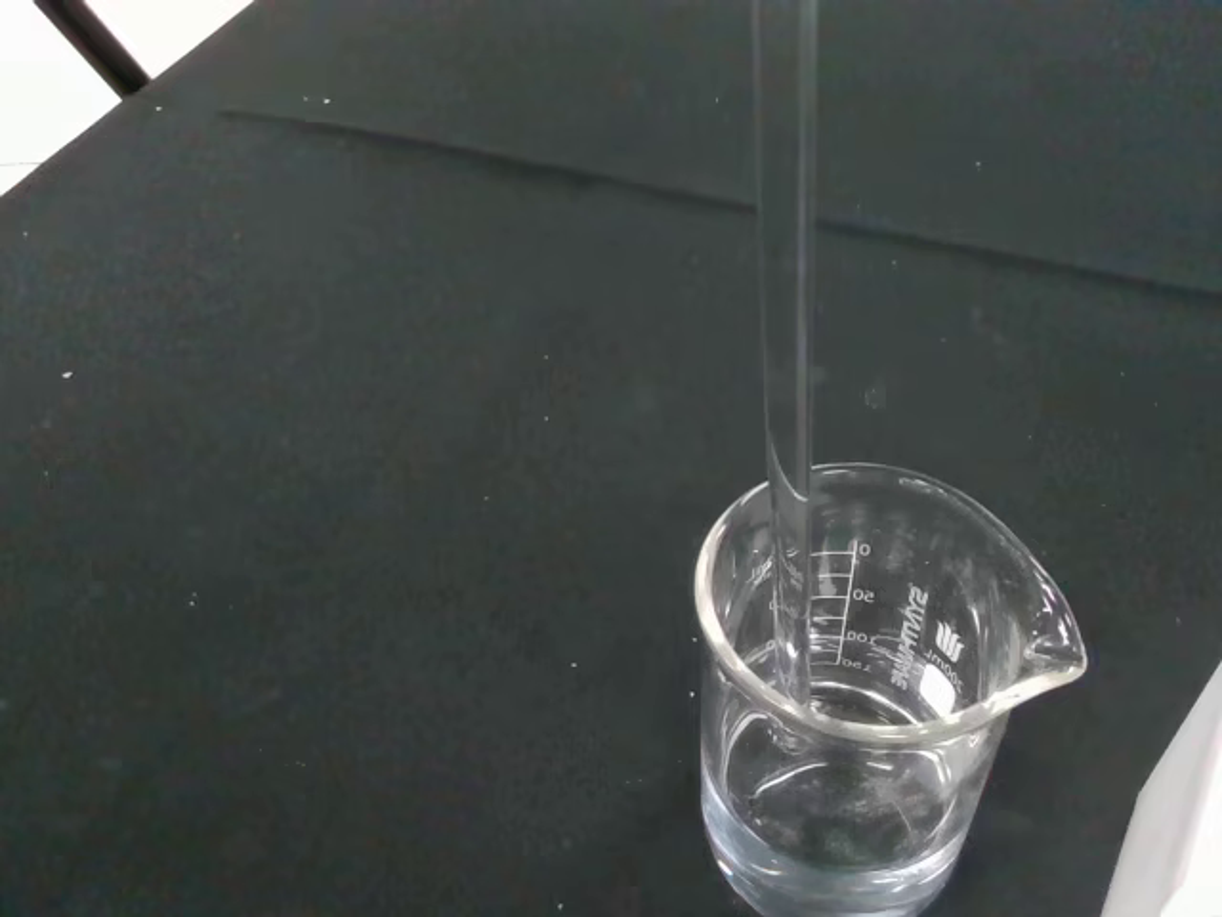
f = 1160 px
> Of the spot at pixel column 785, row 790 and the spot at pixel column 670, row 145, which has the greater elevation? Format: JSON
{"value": "spot at pixel column 785, row 790"}
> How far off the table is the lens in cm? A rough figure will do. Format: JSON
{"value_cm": 28}
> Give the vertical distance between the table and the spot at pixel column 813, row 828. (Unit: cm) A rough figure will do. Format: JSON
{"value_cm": 5}
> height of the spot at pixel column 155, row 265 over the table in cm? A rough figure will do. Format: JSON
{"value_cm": 0}
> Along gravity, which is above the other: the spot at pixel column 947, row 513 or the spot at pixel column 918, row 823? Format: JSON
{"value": "spot at pixel column 947, row 513"}
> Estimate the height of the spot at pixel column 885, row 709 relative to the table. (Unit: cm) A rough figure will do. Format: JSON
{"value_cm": 2}
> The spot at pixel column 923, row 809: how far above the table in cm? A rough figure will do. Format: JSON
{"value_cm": 6}
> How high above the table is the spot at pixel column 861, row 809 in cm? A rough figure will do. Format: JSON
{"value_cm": 6}
